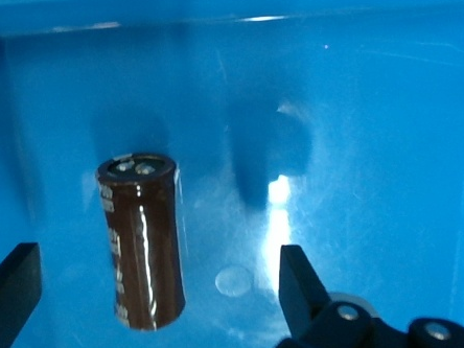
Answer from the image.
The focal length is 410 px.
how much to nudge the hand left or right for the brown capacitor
Should be 5 mm left.
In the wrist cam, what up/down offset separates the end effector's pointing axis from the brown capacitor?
The brown capacitor is 19 mm up.
